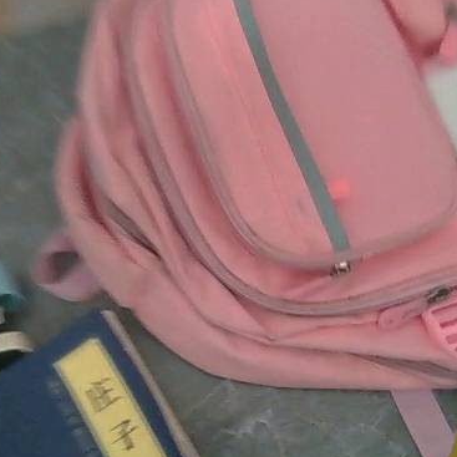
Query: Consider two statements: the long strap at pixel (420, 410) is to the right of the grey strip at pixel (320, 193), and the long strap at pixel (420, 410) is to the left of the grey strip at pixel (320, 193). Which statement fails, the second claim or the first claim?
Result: the second claim
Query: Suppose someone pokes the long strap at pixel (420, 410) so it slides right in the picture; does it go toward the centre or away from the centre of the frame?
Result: away from the centre
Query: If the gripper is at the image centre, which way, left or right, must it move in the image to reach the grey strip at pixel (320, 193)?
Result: right
